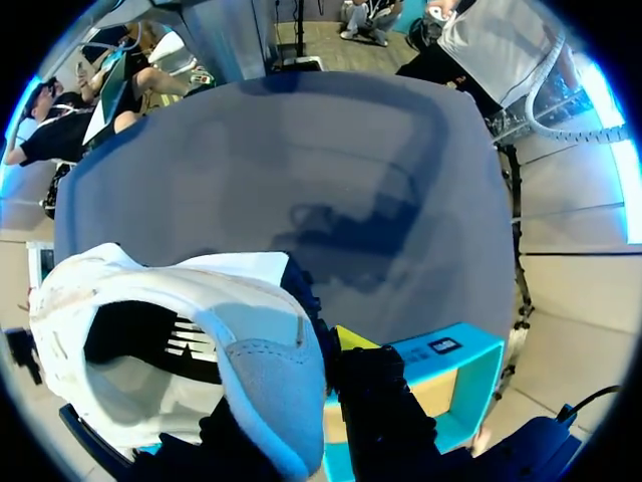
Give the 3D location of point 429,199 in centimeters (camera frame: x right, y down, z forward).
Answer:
(23.4, -9.8, 39.8)

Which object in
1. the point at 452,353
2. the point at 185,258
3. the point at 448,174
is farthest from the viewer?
the point at 448,174

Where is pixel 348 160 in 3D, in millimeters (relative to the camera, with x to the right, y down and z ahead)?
(58, -168, 390)

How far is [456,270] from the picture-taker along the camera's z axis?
1.303ft

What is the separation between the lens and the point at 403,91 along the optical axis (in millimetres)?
405

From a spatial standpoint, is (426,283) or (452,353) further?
(426,283)

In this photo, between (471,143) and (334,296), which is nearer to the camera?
(334,296)

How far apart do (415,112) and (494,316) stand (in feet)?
1.855

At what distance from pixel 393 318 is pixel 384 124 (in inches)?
16.30

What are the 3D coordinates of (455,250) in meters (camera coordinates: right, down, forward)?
(0.301, 0.010, 0.398)

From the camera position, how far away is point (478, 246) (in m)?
0.403

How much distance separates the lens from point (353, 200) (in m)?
0.388

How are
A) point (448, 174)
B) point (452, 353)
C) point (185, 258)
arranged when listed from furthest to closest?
point (448, 174) > point (185, 258) > point (452, 353)

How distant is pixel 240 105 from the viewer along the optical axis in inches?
14.97

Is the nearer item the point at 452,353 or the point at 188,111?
the point at 452,353

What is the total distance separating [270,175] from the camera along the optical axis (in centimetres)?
38.1

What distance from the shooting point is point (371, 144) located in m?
0.394

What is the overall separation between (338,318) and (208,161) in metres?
0.412

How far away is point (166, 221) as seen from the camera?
366mm

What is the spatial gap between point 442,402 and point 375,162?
2.071ft

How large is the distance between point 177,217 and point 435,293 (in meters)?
0.566

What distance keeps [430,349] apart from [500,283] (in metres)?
0.302

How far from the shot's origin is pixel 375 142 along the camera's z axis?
395mm
